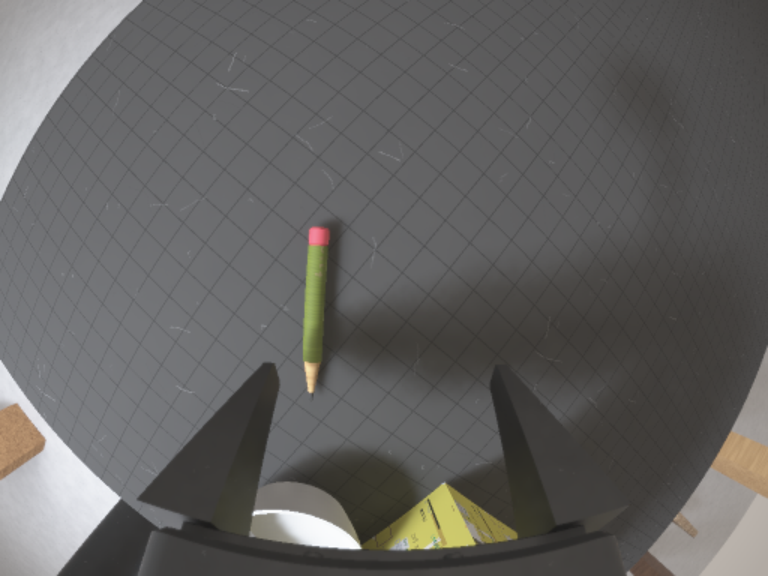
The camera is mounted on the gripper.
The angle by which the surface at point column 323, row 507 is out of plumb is 12 deg.
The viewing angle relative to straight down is 8 deg.
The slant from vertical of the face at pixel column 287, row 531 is 90 deg.
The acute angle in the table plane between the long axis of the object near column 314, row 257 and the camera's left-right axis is 86 deg.
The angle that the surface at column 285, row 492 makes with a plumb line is 14 deg.
